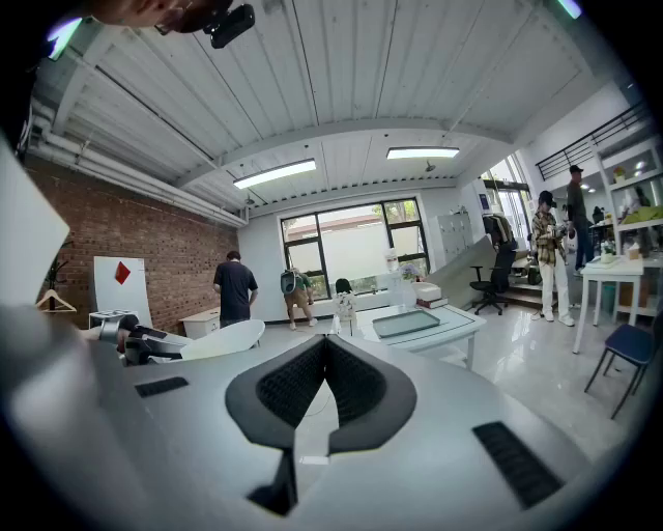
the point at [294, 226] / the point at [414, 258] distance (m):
3.20
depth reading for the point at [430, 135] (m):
1.80
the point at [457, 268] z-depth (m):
2.62
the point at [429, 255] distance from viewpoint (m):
3.54
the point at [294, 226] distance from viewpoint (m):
3.99
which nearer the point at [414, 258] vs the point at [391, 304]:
point at [391, 304]
